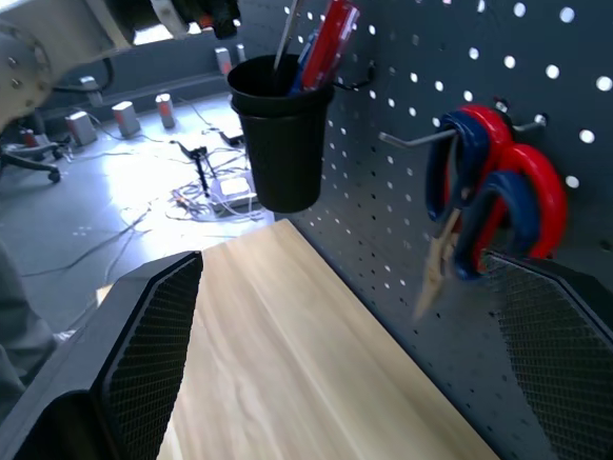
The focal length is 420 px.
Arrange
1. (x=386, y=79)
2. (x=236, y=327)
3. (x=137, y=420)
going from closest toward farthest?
(x=137, y=420) → (x=386, y=79) → (x=236, y=327)

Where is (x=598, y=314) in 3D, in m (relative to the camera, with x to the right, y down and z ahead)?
(0.049, 0.014, 0.070)

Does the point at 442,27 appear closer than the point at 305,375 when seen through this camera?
Yes

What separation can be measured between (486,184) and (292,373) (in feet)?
0.964

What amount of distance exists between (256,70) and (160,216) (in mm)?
1825

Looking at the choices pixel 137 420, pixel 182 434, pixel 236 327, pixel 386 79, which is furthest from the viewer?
pixel 236 327

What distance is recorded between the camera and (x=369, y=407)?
384 mm

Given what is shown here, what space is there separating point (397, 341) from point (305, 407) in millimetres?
121

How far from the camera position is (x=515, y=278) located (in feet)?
0.302

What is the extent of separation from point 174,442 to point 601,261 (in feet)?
1.184

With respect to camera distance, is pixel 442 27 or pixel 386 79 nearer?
pixel 442 27

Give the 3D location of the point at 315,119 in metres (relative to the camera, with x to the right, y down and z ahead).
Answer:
(0.007, -0.079, 0.299)

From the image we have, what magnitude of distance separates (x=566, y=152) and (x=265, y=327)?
0.357 metres

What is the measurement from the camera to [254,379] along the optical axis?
0.421 metres

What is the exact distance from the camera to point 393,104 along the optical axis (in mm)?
304

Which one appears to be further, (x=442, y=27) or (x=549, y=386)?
(x=442, y=27)

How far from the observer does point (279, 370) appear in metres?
0.426

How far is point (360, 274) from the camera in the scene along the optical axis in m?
0.472

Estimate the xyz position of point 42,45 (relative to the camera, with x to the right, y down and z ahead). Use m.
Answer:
(-0.149, -0.104, 0.229)

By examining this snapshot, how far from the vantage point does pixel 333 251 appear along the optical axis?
52.5 centimetres

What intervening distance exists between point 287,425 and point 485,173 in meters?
0.289

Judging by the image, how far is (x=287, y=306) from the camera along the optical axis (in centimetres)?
49.7

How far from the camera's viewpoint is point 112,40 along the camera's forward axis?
0.804 feet
